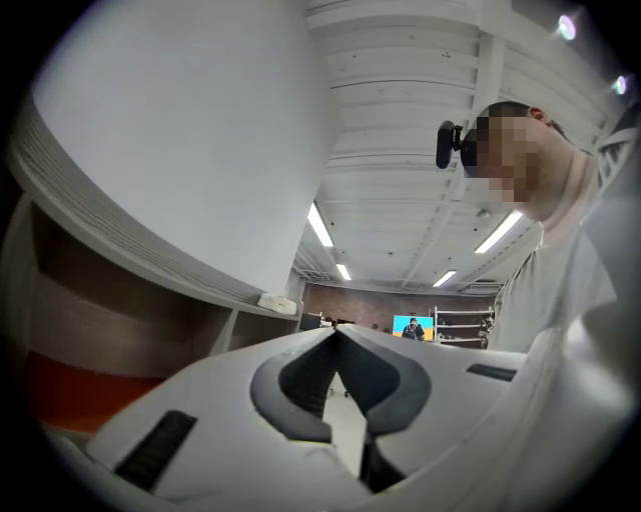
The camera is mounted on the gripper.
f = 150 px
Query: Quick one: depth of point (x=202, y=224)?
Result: Approximately 28.1 cm.
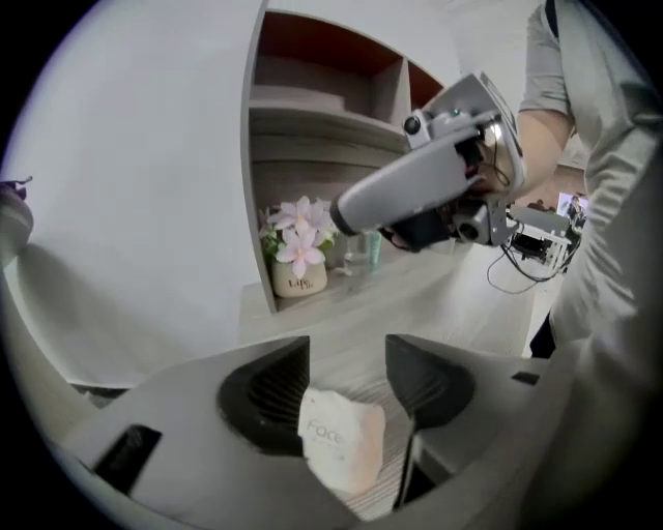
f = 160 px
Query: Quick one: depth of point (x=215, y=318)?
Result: Approximately 35.1 cm.
